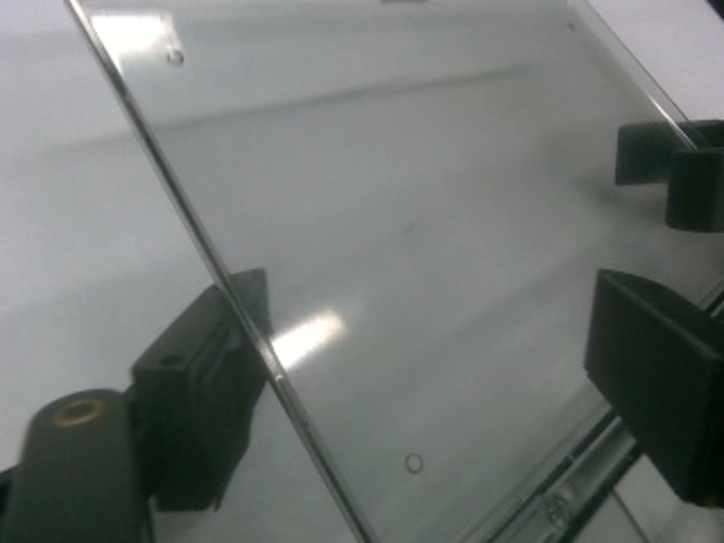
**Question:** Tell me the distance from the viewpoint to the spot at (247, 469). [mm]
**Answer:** 105 mm.

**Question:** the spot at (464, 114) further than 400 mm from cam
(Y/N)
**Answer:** N.

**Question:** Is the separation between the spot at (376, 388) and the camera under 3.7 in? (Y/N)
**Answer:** N.

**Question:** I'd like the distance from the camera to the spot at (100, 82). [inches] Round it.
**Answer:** 5 in.

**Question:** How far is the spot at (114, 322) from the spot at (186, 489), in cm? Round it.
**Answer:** 5 cm.

